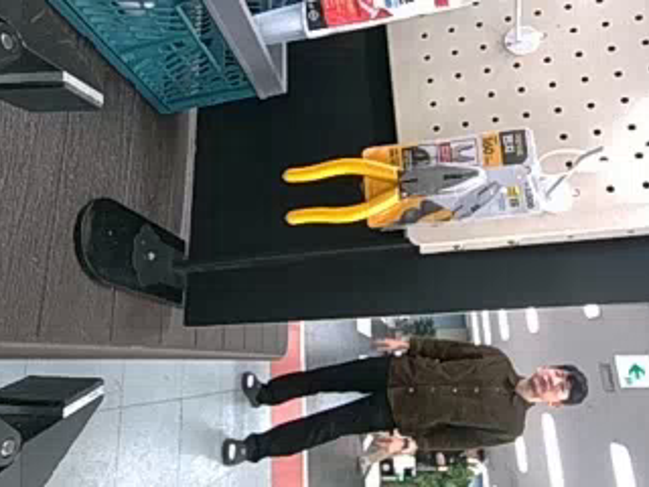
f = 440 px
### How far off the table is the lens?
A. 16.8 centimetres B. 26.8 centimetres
B. 26.8 centimetres

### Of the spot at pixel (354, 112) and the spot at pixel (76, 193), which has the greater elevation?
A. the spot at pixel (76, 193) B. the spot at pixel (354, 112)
B. the spot at pixel (354, 112)

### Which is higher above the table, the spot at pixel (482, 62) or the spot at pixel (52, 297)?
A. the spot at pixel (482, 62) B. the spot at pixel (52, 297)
A. the spot at pixel (482, 62)

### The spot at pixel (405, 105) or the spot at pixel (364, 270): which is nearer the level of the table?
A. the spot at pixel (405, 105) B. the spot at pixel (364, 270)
B. the spot at pixel (364, 270)

